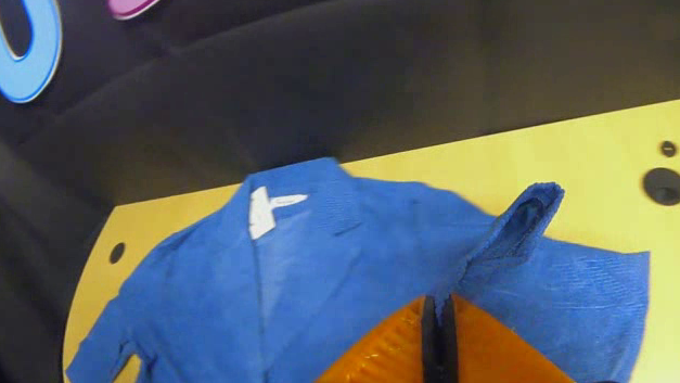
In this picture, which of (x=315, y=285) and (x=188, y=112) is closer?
(x=315, y=285)

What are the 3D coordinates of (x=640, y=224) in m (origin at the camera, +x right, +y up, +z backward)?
(0.260, -0.041, -0.221)

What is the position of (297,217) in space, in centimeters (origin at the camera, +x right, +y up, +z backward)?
(-5.3, -3.6, -42.6)

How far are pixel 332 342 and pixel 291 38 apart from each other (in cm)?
31.3

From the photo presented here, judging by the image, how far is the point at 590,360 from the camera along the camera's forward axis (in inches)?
6.28

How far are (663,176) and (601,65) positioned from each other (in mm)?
150

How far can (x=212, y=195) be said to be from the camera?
0.559 meters

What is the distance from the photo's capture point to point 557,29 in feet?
0.786

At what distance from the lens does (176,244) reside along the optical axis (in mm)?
492

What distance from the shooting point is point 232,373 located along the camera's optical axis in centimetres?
29.6

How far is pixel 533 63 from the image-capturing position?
0.281 metres

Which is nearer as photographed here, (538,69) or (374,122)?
(538,69)

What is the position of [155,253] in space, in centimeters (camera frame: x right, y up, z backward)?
(-29.4, -11.2, -48.2)

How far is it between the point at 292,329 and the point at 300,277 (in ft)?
0.219

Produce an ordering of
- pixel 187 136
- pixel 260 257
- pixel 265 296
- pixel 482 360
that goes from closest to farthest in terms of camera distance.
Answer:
pixel 482 360 < pixel 265 296 < pixel 260 257 < pixel 187 136

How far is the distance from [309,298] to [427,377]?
0.853ft

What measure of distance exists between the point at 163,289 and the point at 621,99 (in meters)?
0.668

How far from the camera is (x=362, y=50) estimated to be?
1.005 ft

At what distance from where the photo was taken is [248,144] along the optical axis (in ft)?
1.507

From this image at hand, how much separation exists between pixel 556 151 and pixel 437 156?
0.142 m

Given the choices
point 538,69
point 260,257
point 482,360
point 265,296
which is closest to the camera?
point 482,360

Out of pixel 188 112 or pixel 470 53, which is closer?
pixel 470 53

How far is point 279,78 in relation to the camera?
352 millimetres
